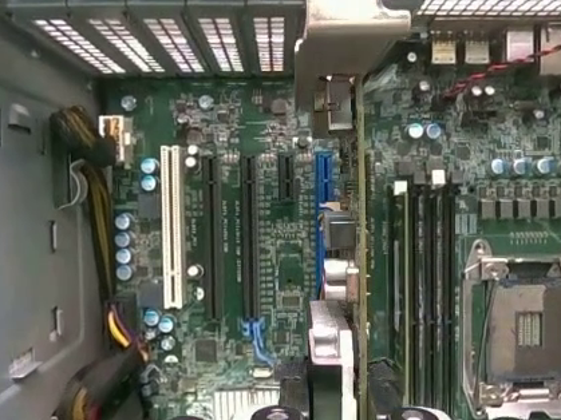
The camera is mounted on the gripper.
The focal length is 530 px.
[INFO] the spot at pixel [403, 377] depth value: 11.3 inches
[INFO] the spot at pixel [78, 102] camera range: 10.4 inches
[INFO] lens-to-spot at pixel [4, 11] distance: 7.4 inches
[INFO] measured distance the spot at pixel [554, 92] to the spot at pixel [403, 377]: 7.1 inches
